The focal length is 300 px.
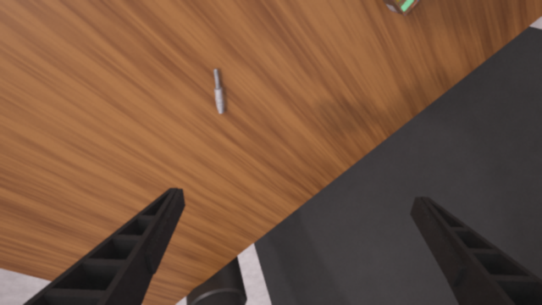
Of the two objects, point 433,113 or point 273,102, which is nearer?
point 273,102

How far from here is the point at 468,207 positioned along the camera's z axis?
0.56 meters

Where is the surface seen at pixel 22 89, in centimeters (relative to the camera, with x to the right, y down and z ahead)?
(-19.0, -4.8, 22.8)

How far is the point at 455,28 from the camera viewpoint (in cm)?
30.7

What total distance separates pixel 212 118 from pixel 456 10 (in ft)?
0.86

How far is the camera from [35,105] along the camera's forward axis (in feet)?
0.78

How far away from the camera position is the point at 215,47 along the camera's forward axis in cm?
25.1

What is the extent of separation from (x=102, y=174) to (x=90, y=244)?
10.1 centimetres

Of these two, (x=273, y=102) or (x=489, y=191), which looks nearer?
(x=273, y=102)

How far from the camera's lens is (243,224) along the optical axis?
38.6 centimetres

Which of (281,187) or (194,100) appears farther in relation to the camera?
(281,187)

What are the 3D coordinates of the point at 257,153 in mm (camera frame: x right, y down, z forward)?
(-14, 1, 328)

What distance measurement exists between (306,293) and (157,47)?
2.004 ft

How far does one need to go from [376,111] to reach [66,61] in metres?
0.30

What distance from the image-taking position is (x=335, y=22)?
0.879 ft

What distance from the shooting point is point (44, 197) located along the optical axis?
285mm

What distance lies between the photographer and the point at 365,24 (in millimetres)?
277
